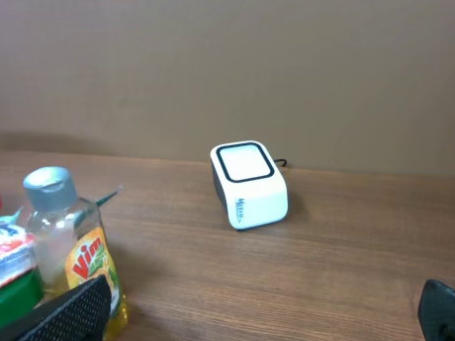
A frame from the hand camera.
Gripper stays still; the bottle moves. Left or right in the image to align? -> Right.
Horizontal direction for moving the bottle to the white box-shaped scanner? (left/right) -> Right.
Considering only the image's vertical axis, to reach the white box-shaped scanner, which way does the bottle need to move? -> Up.
